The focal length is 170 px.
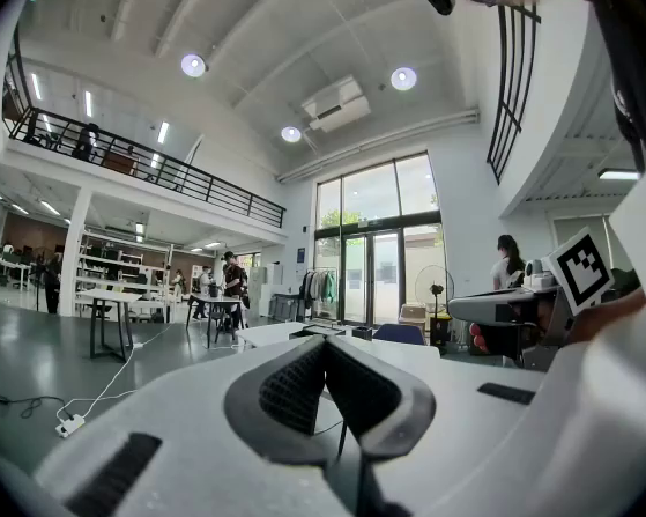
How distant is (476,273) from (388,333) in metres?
2.99

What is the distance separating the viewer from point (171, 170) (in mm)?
3381

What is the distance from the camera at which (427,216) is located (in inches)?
145.09

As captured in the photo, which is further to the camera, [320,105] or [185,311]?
[185,311]

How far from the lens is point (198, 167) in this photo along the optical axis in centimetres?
371.2

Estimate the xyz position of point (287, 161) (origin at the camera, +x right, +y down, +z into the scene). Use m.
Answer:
(-1.392, -3.755, 6.094)

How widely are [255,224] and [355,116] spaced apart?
398.1cm

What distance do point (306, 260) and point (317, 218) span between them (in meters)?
1.49

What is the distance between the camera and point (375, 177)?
465.2 centimetres

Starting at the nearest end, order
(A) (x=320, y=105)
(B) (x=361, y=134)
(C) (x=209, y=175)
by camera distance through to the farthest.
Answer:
(A) (x=320, y=105)
(C) (x=209, y=175)
(B) (x=361, y=134)

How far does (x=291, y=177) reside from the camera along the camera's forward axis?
5.75m

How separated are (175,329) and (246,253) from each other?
4.86 m

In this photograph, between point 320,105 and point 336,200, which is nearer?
point 320,105

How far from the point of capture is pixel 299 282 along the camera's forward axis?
5194mm

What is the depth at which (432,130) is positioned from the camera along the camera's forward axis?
337.4cm

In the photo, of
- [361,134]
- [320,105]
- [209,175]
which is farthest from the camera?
[361,134]

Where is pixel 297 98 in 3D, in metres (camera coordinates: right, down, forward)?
(-0.723, -4.513, 3.804)

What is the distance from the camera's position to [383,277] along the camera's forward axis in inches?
164.43

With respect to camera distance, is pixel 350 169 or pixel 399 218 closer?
pixel 399 218

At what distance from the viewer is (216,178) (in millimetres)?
3874

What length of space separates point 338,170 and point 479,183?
384.8cm

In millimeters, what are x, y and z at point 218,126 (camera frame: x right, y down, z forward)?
(-3078, -3850, 3872)

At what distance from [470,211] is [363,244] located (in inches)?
105.59
